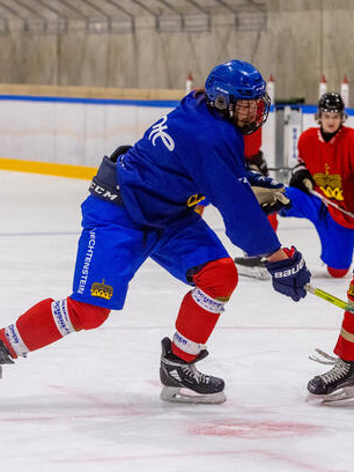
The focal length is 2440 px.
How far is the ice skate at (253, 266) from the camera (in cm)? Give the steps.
Endpoints: (233, 259), (269, 278)
Physical span ≈ 22.9 cm
Span in pixels = sqrt((269 - 233)^2 + (278 - 259)^2) = 41 px
Distance from the camera = focal length * physical span / span in pixels = 2440 * 22.9 / 41 = 1362.8 cm
